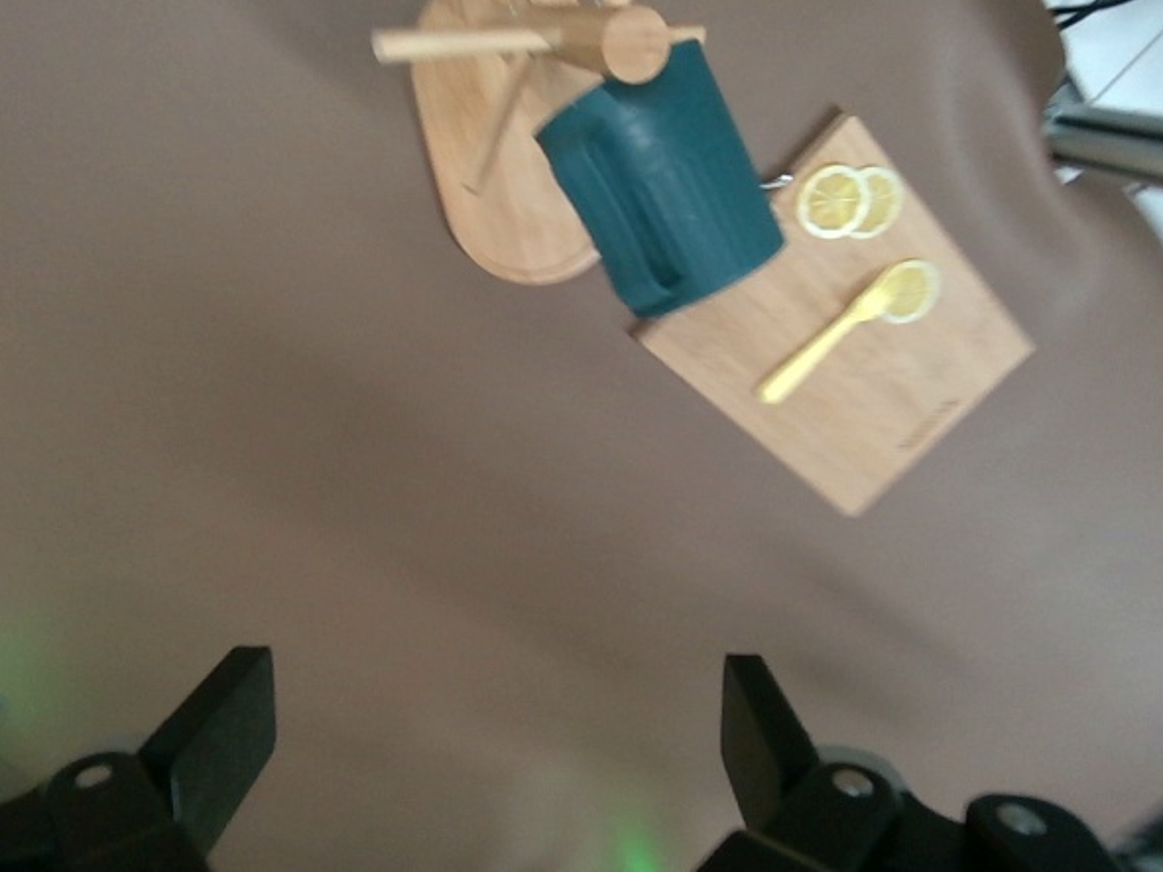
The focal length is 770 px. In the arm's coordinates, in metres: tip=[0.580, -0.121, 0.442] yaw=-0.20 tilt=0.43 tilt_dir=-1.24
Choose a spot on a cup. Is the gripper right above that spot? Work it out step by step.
Cup: pixel (670, 172)
Spot straight below the gripper: (390, 233)
Offset right in the picture ~ 0.102 m
Offset up in the picture ~ 0.079 m
Picture right, in the arm's axes = (cos(yaw), sin(yaw)) = (cos(-0.20), sin(-0.20)) = (0.980, -0.199)
Picture up, in the arm's axes = (-sin(yaw), cos(yaw)) = (0.199, 0.980)
Move = offset right * picture right + offset up * picture up = 0.102 * (0.980, -0.199) + 0.079 * (0.199, 0.980) = (0.116, 0.057) m
Target = tip + move = (0.580, -0.121) + (0.116, 0.057) = (0.696, -0.064) m
Distance to move = sqrt(0.116**2 + 0.057**2) = 0.129 m
Lined up (within 0.02 m)? 0.129 >= 0.02, so no
